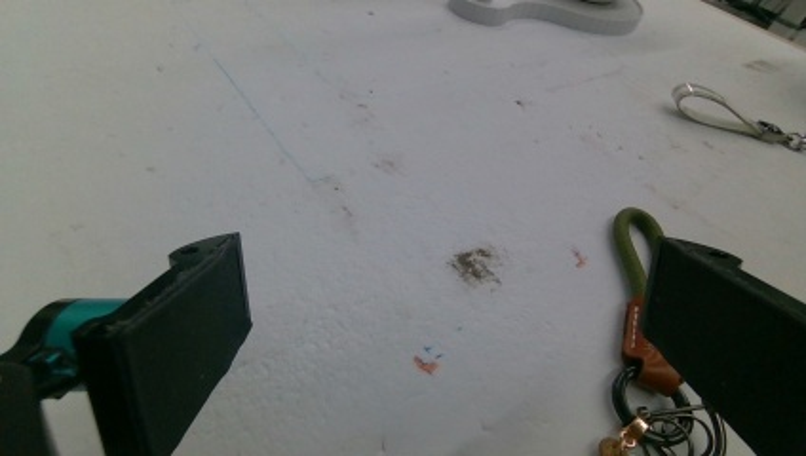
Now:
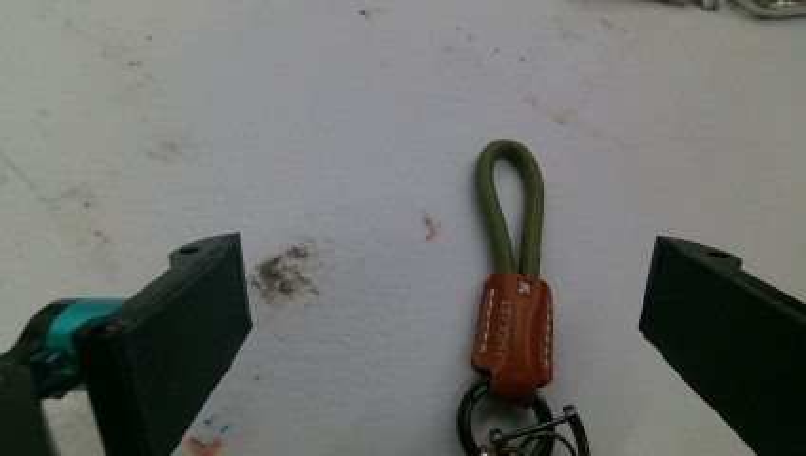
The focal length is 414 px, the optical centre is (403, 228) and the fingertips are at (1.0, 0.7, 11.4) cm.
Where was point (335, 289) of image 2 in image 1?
[512, 283]
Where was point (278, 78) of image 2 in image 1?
[460, 134]
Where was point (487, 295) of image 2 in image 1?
[631, 311]
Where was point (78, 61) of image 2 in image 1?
[325, 98]
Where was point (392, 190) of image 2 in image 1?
[549, 227]
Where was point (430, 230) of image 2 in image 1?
[579, 260]
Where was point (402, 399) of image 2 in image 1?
[566, 370]
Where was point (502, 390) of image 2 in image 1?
[650, 378]
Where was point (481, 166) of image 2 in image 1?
[619, 222]
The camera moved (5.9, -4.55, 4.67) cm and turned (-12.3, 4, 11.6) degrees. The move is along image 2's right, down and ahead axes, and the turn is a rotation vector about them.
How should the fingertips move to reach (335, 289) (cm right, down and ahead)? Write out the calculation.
In image 1: (512, 283)
Lens distortion: small
Corrected for the turn = (512, 283) rotated by (12.3, -4, -11.6) degrees = (481, 174)
Disparity in x = 481 - 335 = 146 px
Pixels from centre = 481 - 403 = 78 px
Depth = (focal length × move right - pixels from centre × move ahead) / disparity = (414 × 5.9 - 78 × 4.67) / 146 = (2442.6 - 364.26) / 146 = 2078.34 / 146 = 14.2 cm
Right of the camera = (x - centre x) × depth / focal length = (335 - 403) × 14.2 / 414 = -2.3 cm
Down from the camera = (y - centre y) × depth / focal length = (289 - 228) × 14.2 / 414 = 2.1 cm
From the fingertips = (right, down, depth) - fingertips = (-2.3, 2.1, 14.2) - (1.0, 0.7, 11.4) = (-3.3, 1.4, 2.8) cm
Is that point where the fingertips would close? no
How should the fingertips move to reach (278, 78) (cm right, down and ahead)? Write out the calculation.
In image 1: (460, 134)
Lens distortion: small
Corrected for the turn = (460, 134) rotated by (12.3, -4, -11.6) degrees = (403, 28)
Disparity in x = 403 - 278 = 125 px
Pixels from centre = 403 - 403 = 0 px
Depth = (focal length × move right - pixels from centre × move ahead) / disparity = (414 × 5.9 - 0 × 4.67) / 125 = (2442.6 - 0) / 125 = 2442.6 / 125 = 19.5 cm
Right of the camera = (x - centre x) × depth / focal length = (278 - 403) × 19.5 / 414 = -5.9 cm
Down from the camera = (y - centre y) × depth / focal length = (78 - 228) × 19.5 / 414 = -7.1 cm
From the fingertips = (right, down, depth) - fingertips = (-5.9, -7.1, 19.5) - (1.0, 0.7, 11.4) = (-6.9, -7.8, 8.1) cm
Is that point where the fingertips would close? no
